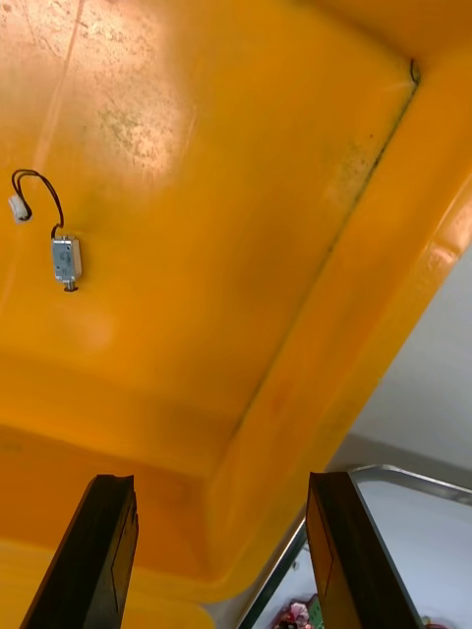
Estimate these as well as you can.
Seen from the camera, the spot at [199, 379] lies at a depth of twenty-three centimetres.
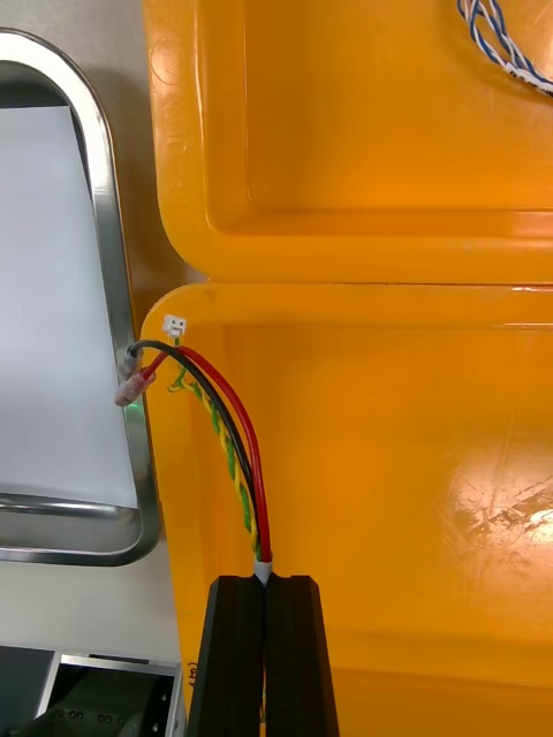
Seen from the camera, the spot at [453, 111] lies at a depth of nineteen centimetres.
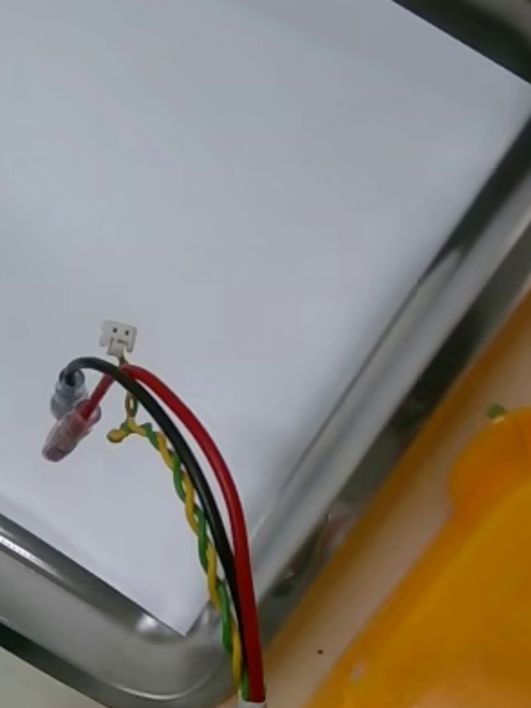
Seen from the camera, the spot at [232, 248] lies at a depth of twenty-two centimetres.
